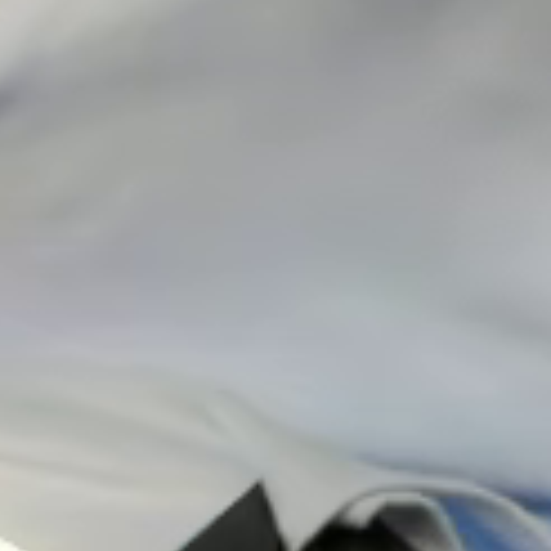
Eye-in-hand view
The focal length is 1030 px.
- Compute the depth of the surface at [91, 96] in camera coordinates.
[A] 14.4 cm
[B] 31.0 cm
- [B] 31.0 cm
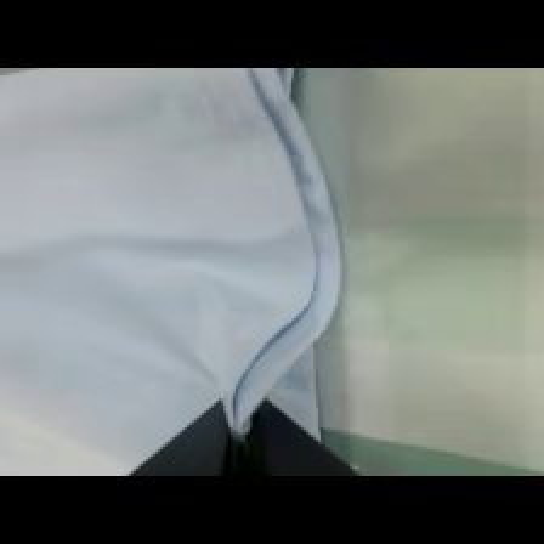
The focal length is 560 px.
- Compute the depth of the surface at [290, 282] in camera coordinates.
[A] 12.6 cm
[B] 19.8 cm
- [B] 19.8 cm
